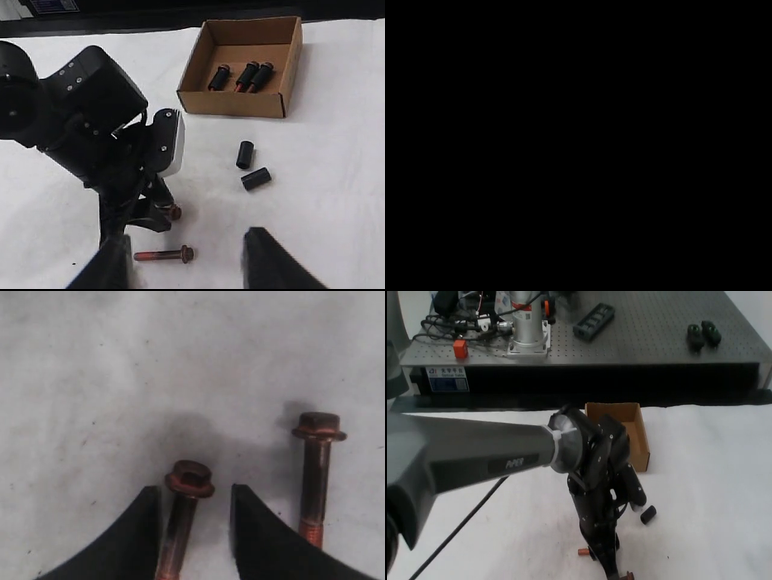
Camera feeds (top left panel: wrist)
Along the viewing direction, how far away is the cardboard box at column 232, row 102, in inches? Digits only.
21.8
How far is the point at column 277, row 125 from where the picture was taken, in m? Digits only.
0.549
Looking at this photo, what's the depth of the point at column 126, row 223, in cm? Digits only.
41.1
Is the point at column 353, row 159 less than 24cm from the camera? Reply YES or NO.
NO
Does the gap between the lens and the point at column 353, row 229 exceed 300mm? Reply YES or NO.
YES
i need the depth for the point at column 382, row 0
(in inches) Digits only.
24.9
